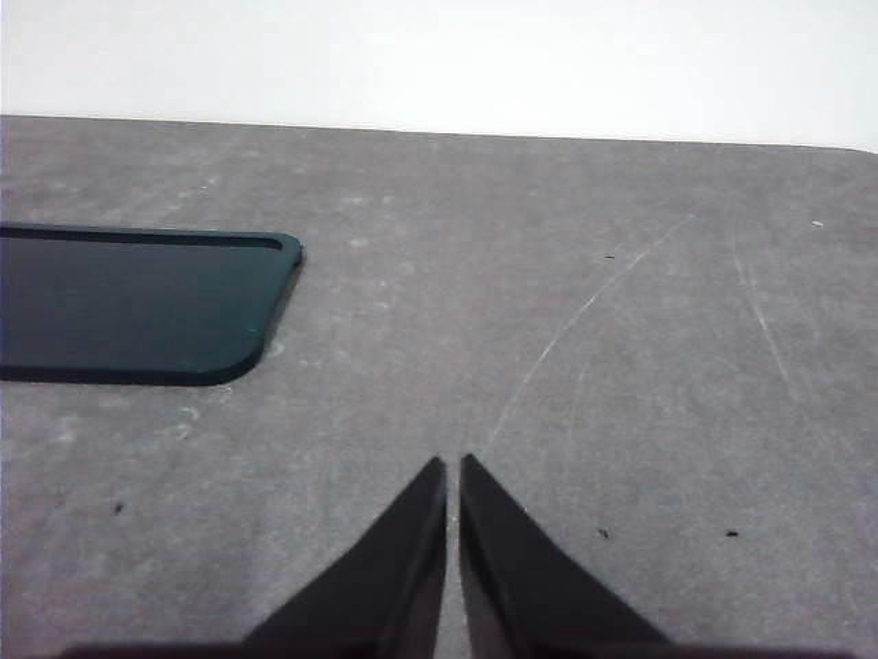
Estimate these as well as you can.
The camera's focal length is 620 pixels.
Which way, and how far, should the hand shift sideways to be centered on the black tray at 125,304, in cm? 19.5cm left, approximately.
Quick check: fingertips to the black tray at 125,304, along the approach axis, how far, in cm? About 25.0cm along the axis.
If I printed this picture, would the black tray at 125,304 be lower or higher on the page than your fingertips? The black tray at 125,304 is higher in the picture.
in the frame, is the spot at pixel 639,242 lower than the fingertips No.
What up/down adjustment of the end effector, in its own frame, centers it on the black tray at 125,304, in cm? Move the gripper 5.0cm down.
